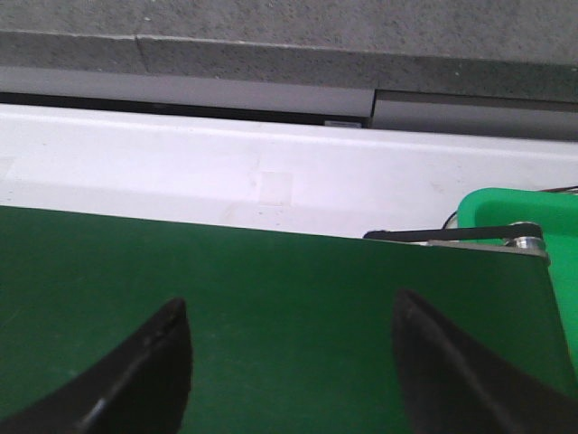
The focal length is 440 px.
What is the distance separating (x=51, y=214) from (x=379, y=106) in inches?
12.34

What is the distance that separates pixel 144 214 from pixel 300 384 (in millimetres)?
220

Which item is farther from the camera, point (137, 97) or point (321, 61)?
point (137, 97)

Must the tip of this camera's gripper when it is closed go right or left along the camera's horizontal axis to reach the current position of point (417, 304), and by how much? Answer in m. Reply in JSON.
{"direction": "right", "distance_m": 0.027}

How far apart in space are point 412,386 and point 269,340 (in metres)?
0.172

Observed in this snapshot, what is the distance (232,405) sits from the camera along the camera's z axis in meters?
0.241

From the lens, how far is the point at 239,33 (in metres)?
0.402

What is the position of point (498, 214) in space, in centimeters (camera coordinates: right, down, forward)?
(17.6, 0.7, 37.0)

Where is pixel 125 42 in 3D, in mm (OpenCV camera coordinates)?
(-145, -147, 402)

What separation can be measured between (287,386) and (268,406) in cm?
1.4

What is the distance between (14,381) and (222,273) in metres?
0.129

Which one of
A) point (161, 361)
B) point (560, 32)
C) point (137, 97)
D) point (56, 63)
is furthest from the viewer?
point (137, 97)

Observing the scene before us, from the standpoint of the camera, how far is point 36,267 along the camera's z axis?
292 millimetres

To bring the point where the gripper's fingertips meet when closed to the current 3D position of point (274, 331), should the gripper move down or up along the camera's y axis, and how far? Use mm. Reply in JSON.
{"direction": "down", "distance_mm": 42}

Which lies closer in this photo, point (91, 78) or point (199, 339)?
point (199, 339)

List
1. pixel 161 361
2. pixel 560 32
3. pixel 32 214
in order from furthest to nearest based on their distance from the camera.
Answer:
pixel 560 32 > pixel 32 214 > pixel 161 361

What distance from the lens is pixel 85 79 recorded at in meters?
0.450

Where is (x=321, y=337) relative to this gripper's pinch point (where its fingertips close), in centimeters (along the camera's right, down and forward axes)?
(1.8, 4.5, 14.7)

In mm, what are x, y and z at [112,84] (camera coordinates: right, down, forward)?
(-176, -123, 454)

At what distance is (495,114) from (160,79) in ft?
1.095

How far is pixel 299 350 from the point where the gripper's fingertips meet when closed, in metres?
0.152

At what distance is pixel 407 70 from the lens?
0.393 meters

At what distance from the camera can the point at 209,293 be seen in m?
0.281

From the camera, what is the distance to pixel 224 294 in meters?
0.280

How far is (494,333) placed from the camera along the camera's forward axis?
0.865ft

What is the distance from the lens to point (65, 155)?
1.443 feet
